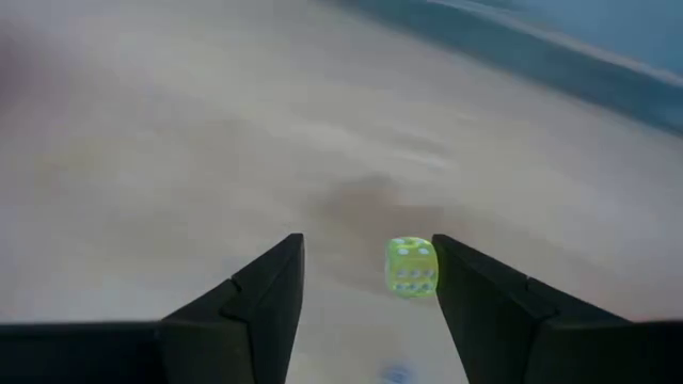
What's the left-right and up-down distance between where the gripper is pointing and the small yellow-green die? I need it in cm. Right by 1.1 cm / down by 0.3 cm
